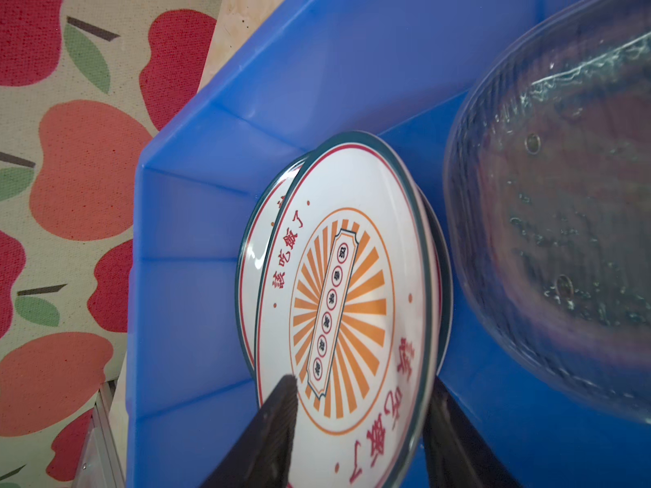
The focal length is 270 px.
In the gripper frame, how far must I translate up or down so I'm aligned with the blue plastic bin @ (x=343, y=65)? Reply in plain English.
Move 10 cm up.
